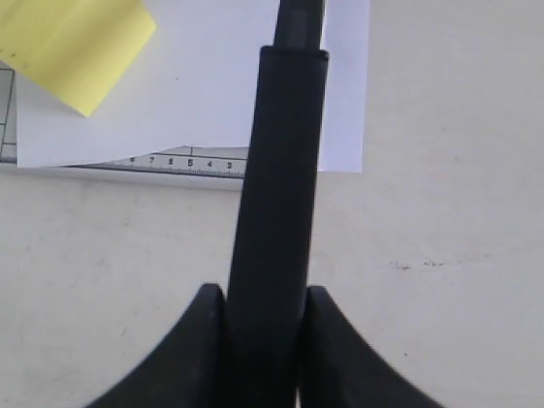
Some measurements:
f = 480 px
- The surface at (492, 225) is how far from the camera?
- About 26.3 cm
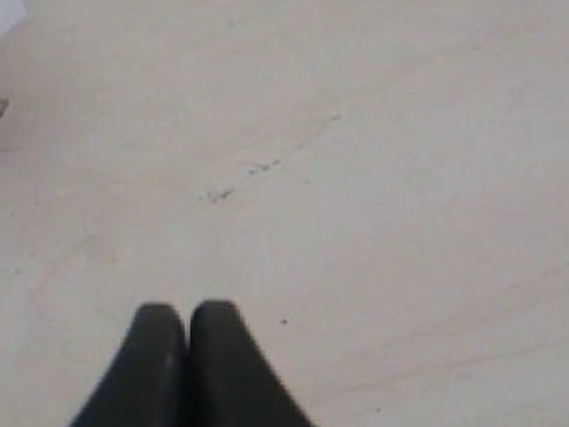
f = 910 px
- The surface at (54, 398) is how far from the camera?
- About 26.1 cm
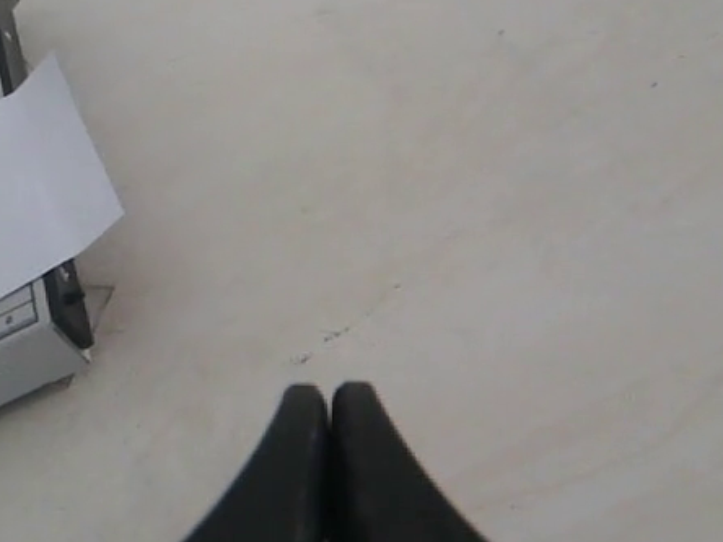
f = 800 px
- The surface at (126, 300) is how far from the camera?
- About 31.9 cm
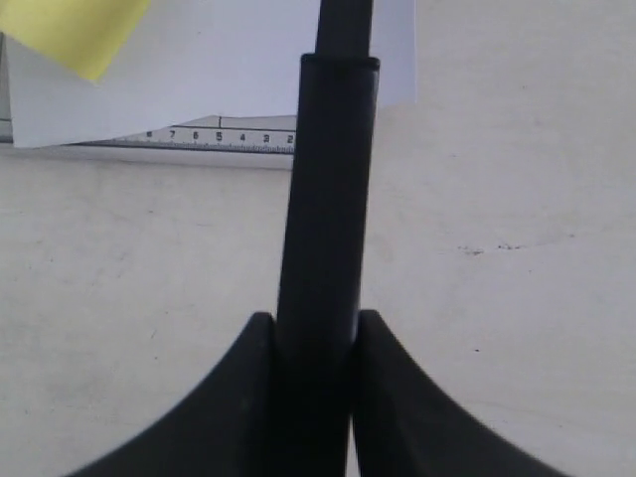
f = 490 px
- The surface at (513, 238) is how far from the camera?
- About 22.8 cm
